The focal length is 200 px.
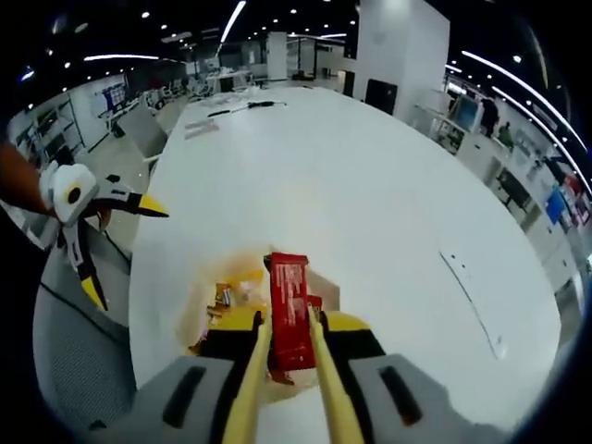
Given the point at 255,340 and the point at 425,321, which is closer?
the point at 255,340

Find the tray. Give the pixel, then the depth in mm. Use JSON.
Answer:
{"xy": [190, 319], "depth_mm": 229}

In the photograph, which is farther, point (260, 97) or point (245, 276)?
point (260, 97)

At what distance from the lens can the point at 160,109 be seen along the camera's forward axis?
14.184 feet

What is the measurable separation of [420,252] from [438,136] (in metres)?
3.151

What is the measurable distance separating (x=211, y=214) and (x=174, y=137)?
592mm

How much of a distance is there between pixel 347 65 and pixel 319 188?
5.773m

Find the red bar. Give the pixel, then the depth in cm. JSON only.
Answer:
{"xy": [289, 310], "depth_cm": 13.5}

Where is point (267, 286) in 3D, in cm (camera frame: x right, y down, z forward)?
(-3.5, 8.4, 26.7)

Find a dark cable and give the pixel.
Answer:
[265,104]

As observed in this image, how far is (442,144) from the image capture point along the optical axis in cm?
210.4

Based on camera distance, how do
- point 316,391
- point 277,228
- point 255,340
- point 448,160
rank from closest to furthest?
1. point 255,340
2. point 316,391
3. point 277,228
4. point 448,160

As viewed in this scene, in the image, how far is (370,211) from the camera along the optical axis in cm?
37.7

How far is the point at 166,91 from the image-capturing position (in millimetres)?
4151

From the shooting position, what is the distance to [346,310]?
0.812 ft

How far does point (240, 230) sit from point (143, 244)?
21.1cm

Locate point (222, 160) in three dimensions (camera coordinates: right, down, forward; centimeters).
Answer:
(-19.7, -18.8, 50.2)

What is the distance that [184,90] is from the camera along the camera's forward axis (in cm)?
438.9

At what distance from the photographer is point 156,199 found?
39.8cm

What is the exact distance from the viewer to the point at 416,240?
32.8 centimetres
